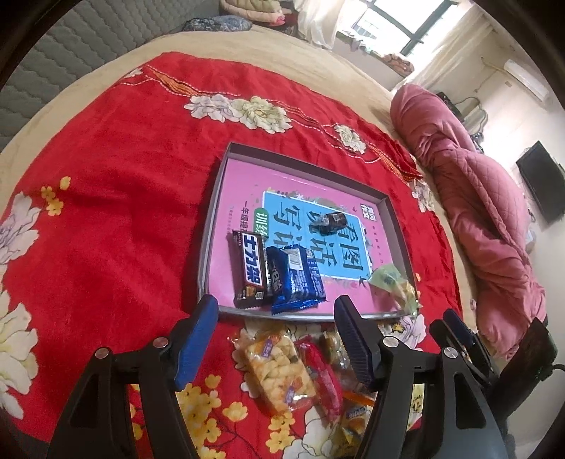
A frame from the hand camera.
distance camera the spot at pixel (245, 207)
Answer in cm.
26.7 centimetres
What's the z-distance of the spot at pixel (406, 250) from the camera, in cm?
31.5 centimetres
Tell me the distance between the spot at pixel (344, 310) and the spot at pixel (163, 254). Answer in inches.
7.1 inches
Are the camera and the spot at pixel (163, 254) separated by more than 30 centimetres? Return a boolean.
False
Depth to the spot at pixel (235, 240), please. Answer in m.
0.228 metres
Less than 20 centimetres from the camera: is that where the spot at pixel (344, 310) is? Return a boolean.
True
